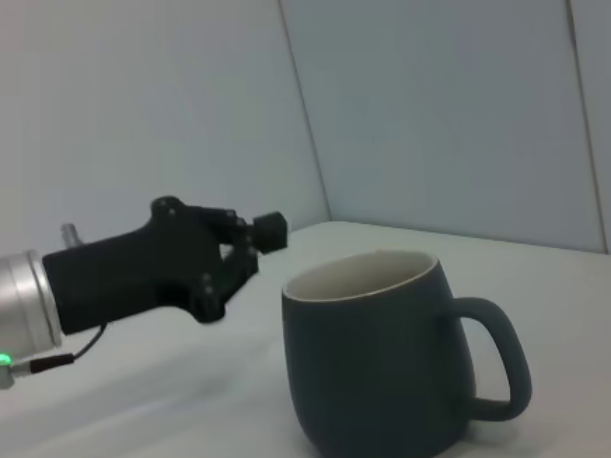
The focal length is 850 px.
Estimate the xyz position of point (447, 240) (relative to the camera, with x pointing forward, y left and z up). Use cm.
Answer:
(82.2, -13.8, -1.1)

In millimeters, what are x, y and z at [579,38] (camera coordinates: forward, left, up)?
(632, -203, 142)

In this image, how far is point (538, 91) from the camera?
68.3 cm

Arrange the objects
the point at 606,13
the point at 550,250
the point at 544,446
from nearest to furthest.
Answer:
the point at 544,446
the point at 606,13
the point at 550,250

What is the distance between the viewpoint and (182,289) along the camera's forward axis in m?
0.489

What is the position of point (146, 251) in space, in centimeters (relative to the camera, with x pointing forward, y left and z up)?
(49.0, 9.2, -1.3)

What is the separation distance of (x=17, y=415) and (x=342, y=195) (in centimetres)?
48.2

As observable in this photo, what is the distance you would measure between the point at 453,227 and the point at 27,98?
17.41 inches

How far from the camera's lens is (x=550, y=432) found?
0.425m

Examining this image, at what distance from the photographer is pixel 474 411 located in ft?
1.441

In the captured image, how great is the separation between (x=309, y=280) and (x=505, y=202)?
0.328 m

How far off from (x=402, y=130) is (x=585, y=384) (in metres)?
0.426

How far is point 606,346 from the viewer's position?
1.671ft

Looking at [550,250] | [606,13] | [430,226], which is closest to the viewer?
[606,13]

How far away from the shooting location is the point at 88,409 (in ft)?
1.938

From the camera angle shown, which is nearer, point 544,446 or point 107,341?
point 544,446

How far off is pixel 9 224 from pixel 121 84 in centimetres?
18.5

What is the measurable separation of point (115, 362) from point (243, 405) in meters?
0.178

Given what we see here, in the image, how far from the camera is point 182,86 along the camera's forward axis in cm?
93.1

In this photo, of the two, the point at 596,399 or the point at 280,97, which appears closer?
the point at 596,399

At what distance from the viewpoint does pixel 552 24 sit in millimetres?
649

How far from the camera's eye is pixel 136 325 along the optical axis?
76.3 cm
